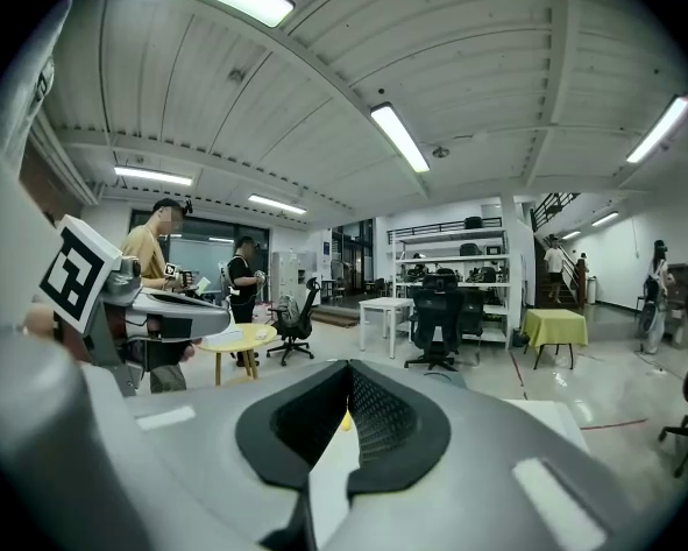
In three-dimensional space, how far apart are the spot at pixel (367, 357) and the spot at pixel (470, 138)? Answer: 3.0 m
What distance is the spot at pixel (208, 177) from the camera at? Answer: 2.5 m
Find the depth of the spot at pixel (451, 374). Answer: 0.4 m
